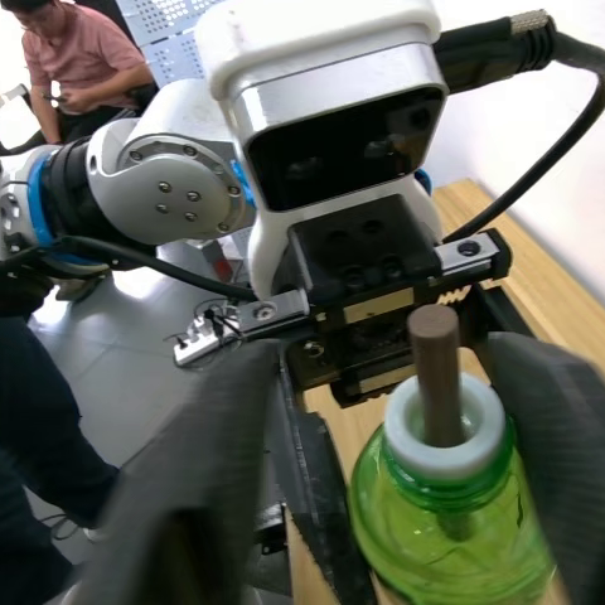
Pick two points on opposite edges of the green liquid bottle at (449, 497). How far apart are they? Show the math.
Physical size ≈ 3.3 cm
Opposite edges: (353, 527), (523, 475)
Apparent size = √((523 − 353)² + (527 − 475)²) = 178 px
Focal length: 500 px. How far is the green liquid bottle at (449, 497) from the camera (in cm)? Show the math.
Depth = focal length × physical size / apparent size = 500 × 3.3 / 178 = 9.3 cm
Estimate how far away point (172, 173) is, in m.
0.20
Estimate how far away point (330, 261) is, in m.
0.13
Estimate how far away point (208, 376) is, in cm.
8.2
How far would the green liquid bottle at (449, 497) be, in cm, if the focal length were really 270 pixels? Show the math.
Depth = focal length × physical size / apparent size = 270 × 3.3 / 178 = 5.0 cm
